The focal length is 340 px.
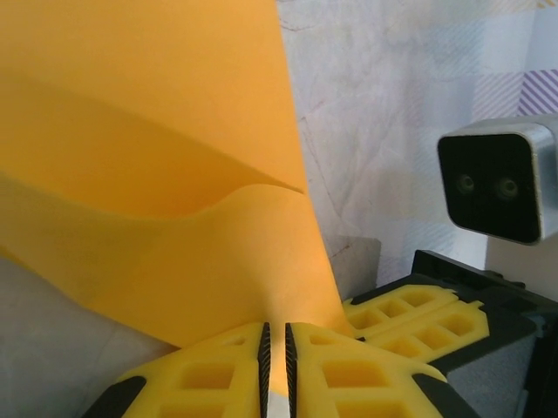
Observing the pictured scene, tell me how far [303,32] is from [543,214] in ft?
0.319

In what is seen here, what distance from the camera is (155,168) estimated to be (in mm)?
66

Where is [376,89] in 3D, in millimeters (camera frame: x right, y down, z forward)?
(40, -47, 133)

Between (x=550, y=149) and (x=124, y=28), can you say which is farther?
(x=550, y=149)

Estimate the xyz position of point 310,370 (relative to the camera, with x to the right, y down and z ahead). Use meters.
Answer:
(0.007, 0.030, 0.064)

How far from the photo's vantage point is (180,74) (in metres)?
0.067

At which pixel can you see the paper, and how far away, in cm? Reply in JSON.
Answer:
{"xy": [158, 174], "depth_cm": 6.6}

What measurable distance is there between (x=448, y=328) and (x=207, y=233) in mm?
92

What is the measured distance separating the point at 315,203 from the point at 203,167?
0.048m

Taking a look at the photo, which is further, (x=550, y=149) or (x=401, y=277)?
(x=401, y=277)

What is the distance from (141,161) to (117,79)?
0.047ft

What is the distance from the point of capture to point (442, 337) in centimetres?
10.8

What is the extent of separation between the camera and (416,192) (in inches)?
7.53

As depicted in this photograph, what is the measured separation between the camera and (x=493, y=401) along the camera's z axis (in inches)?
3.95

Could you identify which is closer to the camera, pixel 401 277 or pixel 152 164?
pixel 152 164

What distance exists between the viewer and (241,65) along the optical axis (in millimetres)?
79

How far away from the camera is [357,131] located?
0.415 ft

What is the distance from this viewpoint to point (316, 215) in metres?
0.114
